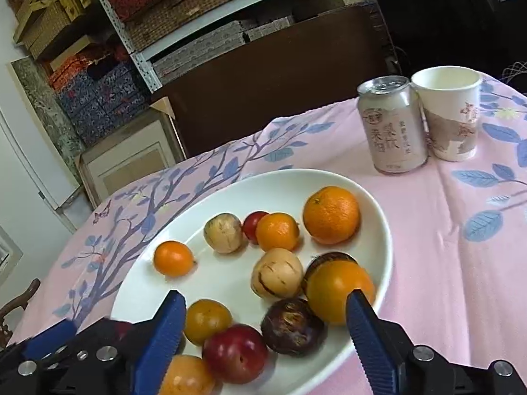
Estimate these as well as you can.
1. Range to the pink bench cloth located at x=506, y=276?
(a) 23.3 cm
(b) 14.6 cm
(b) 14.6 cm
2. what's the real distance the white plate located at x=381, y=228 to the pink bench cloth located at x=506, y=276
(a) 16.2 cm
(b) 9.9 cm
(b) 9.9 cm
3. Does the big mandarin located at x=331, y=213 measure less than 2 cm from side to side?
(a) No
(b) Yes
(a) No
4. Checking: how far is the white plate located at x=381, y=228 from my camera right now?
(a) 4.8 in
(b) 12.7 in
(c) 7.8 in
(c) 7.8 in
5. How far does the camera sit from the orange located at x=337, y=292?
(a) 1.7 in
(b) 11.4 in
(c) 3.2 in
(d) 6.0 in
(d) 6.0 in
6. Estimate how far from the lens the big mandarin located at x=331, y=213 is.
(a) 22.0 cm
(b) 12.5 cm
(a) 22.0 cm
